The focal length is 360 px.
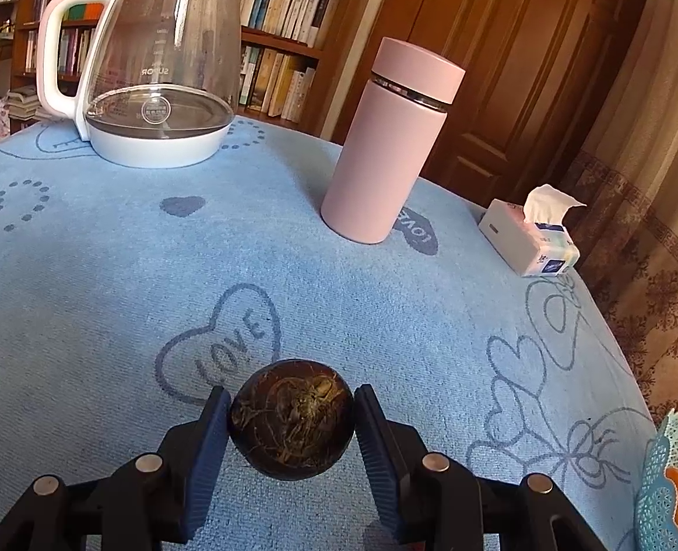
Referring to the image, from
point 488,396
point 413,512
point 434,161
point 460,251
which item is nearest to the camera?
point 413,512

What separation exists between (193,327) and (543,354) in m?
0.278

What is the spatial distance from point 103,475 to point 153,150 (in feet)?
0.802

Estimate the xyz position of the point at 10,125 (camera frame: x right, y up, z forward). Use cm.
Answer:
(-167.7, 86.0, 116.5)

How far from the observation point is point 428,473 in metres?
0.072

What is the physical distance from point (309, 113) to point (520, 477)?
1068 mm

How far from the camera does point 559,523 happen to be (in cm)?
5.3

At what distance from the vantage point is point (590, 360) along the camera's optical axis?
0.306 m

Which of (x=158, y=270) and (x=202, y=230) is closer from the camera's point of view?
(x=158, y=270)

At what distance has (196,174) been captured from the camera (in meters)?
0.277

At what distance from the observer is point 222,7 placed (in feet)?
0.756

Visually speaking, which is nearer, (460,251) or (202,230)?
(202,230)

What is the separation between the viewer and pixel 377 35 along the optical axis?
1.005 metres

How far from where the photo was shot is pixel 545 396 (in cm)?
23.7

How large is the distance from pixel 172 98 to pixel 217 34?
71 mm

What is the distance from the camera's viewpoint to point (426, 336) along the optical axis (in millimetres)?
235

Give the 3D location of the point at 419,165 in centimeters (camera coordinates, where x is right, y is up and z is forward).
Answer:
(6.4, 8.5, 26.5)

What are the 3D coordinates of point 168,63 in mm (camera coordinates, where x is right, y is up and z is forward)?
(-133, 180, 235)

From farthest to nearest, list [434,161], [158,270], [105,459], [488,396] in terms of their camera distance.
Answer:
1. [434,161]
2. [488,396]
3. [158,270]
4. [105,459]

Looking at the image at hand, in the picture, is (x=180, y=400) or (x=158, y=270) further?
(x=158, y=270)

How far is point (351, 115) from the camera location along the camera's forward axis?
118.3cm

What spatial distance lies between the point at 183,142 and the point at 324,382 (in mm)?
246

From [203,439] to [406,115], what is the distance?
8.95 inches
